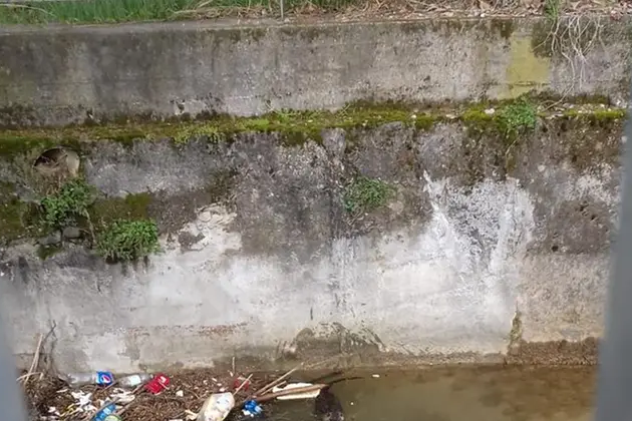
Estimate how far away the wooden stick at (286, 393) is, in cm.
377.3
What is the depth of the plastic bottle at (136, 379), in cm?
381.8
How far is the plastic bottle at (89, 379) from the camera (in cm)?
380.3
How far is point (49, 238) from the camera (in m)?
3.514
